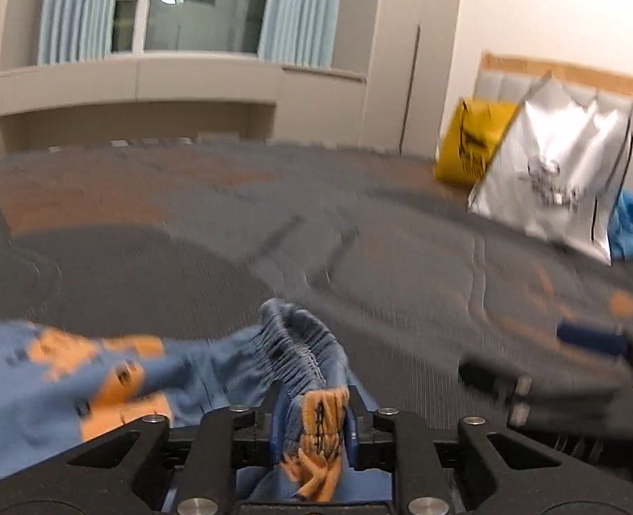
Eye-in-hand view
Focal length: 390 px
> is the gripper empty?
no, it's holding fabric
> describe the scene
A black gripper is pinching the elastic edge of a blue garment with orange prints, on a wide dark grey surface with brownish patches. A silver bag and a yellow bag sit at the far right, and another dark gripper is partly visible at the right edge. Behind are pale built-in cabinets and a window with light blue curtains.
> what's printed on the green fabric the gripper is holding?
fabric is blue, with orange figures on it
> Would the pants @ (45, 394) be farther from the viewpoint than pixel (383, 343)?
No
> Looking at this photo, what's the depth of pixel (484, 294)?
0.427 meters
